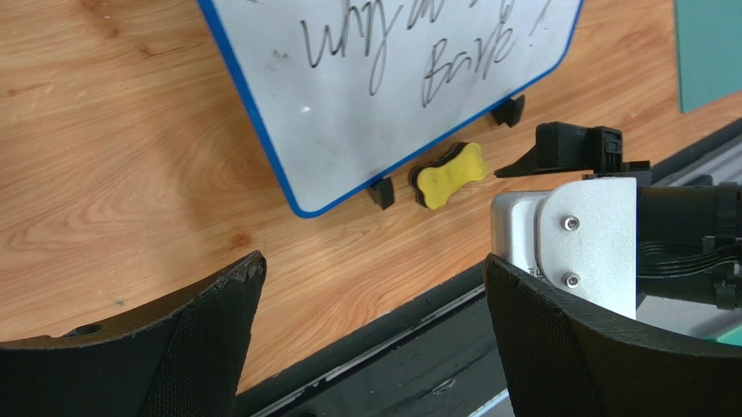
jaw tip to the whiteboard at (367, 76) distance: 129 mm
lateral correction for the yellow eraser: right
